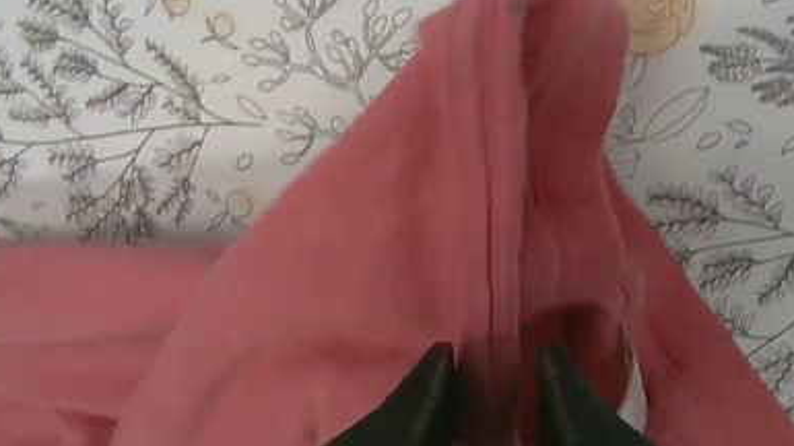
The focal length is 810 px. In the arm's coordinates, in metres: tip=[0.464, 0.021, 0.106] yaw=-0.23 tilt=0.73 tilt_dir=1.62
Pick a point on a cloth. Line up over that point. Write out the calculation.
Cloth: pixel (85, 391)
Where the gripper would land: (573, 270)
Gap right in the picture ≈ -0.152 m
Gap up in the picture ≈ -0.043 m
Picture right, in the arm's axes = (cos(yaw), sin(yaw)) = (cos(-0.23), sin(-0.23)) = (0.974, -0.228)
Picture up, in the arm's axes = (-sin(yaw), cos(yaw)) = (0.228, 0.974)
Move = gap right × picture right + gap up × picture up = -0.152 × (0.974, -0.228) + (-0.043) × (0.228, 0.974) = (-0.158, -0.007) m
Target = tip + move = (0.464, 0.021) + (-0.158, -0.007) = (0.306, 0.014) m
Length of the move = √((-0.158)² + (-0.007)²) = 0.158 m
Lined up before the move (within 0.02 m)? 0.158 ≥ 0.02, so no
